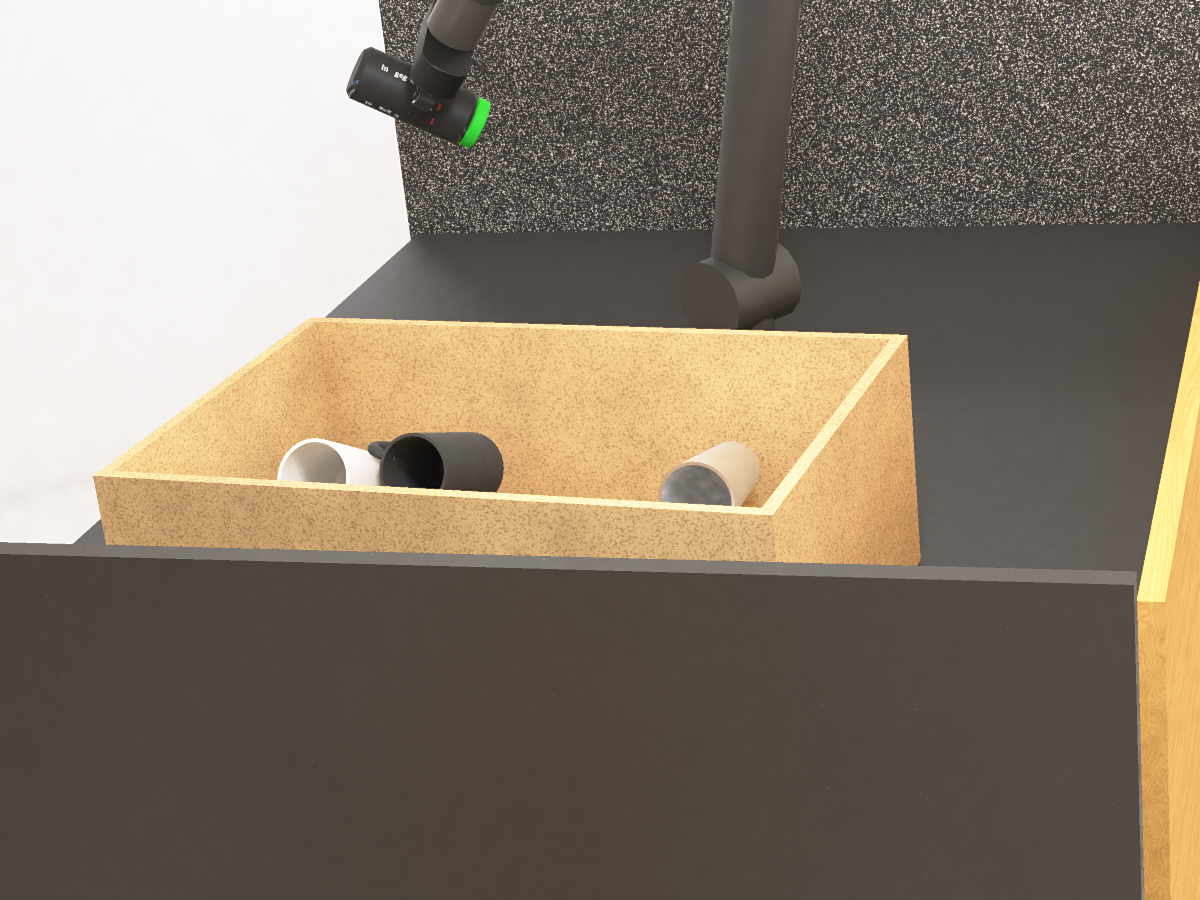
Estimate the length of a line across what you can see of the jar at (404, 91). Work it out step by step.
Actual size ~ 15.6 cm
Opposite edges: (353, 69), (482, 126)
Size in pixels = sqrt((482 - 353)**2 + (126 - 69)**2) = 141 px
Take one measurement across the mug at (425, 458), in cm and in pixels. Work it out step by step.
Actual size ~ 12.4 cm
Opposite edges: (373, 456), (502, 463)
Size in pixels = sqrt((502 - 373)**2 + (463 - 456)**2) = 129 px
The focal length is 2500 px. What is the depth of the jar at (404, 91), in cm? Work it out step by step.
Depth = focal length * actual size / size in pixels = 2500 * 15.6 / 141 = 276.6 cm
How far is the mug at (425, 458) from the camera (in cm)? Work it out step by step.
Depth = focal length * actual size / size in pixels = 2500 * 12.4 / 129 = 240.3 cm
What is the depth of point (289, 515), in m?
2.047
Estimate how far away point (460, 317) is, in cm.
310.1
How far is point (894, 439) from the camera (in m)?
2.200
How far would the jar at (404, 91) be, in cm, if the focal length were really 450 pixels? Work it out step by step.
Depth = focal length * actual size / size in pixels = 450 * 15.6 / 141 = 49.8 cm
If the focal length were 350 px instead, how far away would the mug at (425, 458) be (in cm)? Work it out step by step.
Depth = focal length * actual size / size in pixels = 350 * 12.4 / 129 = 33.6 cm
